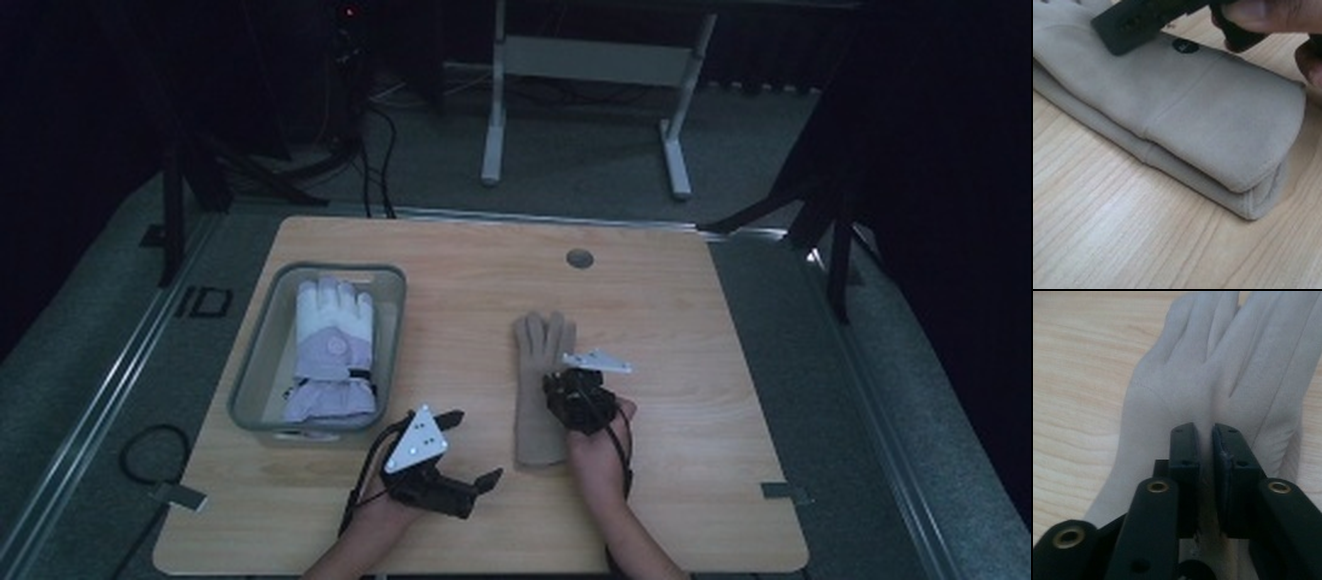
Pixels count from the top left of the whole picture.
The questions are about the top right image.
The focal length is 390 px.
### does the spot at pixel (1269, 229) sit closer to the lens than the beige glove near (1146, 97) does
yes

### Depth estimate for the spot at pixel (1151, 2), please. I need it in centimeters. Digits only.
17.6

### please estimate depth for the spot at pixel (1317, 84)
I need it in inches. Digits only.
8.2

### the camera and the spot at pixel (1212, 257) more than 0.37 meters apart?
no

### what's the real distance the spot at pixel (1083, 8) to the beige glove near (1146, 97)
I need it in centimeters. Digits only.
7.3

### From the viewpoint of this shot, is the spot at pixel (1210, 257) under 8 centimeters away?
no

